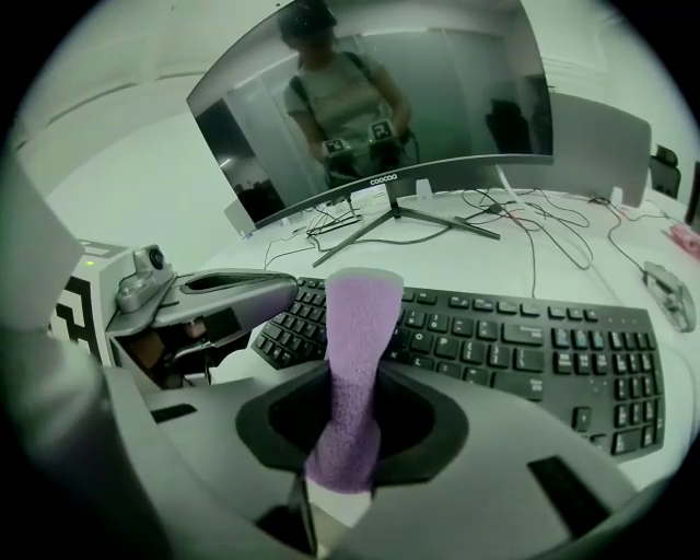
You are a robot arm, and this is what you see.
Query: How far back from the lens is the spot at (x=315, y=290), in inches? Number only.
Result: 8.5
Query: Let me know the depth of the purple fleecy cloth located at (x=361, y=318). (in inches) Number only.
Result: 3.9
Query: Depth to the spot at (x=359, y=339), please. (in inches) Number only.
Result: 3.8
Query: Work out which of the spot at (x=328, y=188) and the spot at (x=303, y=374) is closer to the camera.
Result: spot at (x=303, y=374)
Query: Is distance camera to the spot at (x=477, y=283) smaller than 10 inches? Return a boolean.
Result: true
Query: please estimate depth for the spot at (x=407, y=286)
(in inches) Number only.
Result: 8.1
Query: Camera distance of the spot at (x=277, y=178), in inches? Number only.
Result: 10.8
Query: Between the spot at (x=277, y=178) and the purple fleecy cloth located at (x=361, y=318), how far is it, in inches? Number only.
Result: 12.6
